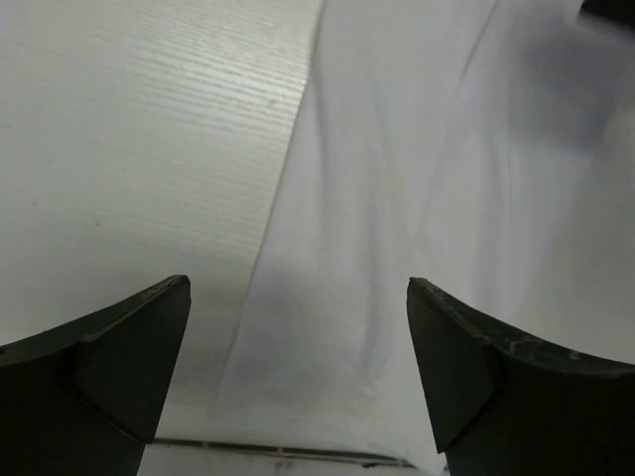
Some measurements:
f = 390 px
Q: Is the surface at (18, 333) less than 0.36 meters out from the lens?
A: Yes
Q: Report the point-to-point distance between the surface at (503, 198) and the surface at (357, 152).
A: 0.115 meters
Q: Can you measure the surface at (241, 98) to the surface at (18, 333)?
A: 0.190 meters
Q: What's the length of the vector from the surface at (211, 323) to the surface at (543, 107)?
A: 0.271 meters
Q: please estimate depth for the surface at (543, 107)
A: 0.270 meters
